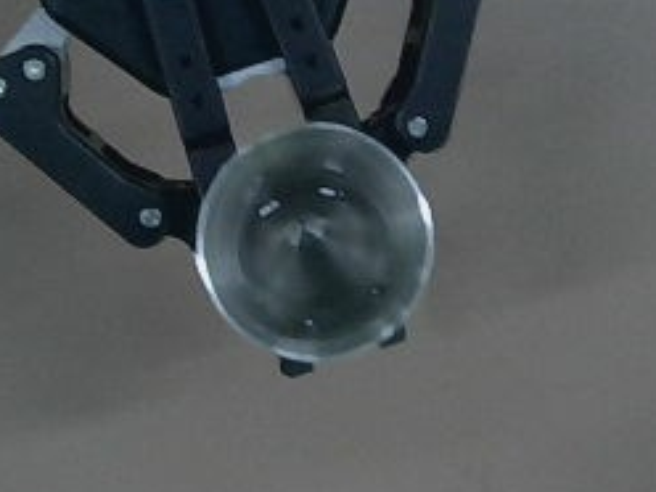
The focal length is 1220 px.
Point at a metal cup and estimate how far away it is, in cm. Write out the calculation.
Position in the image: (313, 249)
Edges: (204, 285), (426, 204)
Apparent size = √((426 − 204)² + (285 − 204)²) = 236 px
True size ≈ 5.0 cm
Depth = focal length × true size ÷ apparent size = 1220 × 5.0 ÷ 236 = 25.8 cm
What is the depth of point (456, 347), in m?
0.419
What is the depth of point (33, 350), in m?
0.440
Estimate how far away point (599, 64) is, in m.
0.473
